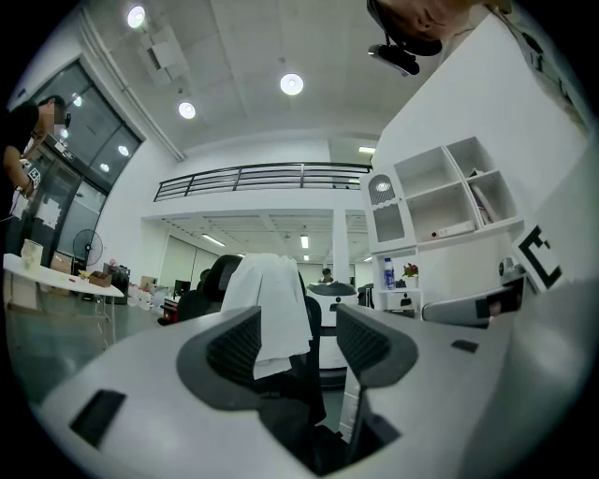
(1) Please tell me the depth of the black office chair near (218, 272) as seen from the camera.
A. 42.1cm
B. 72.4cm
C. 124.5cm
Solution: A. 42.1cm
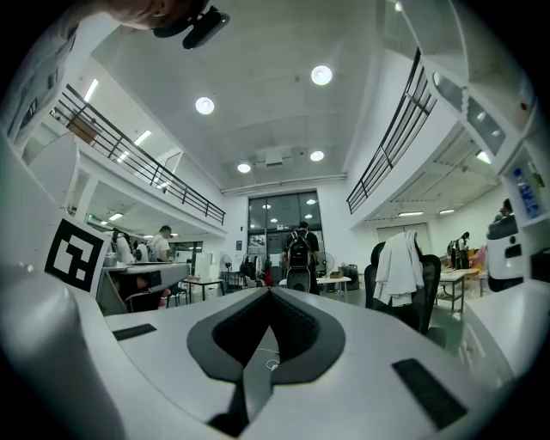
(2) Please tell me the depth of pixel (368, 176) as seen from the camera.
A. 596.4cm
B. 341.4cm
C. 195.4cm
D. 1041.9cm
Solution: B. 341.4cm
